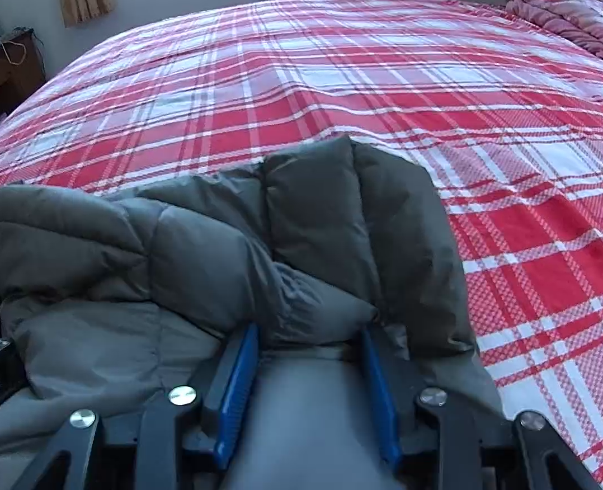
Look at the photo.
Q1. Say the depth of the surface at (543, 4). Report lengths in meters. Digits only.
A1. 0.607

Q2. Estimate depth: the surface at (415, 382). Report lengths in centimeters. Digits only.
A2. 8.4

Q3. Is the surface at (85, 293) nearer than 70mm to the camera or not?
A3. no

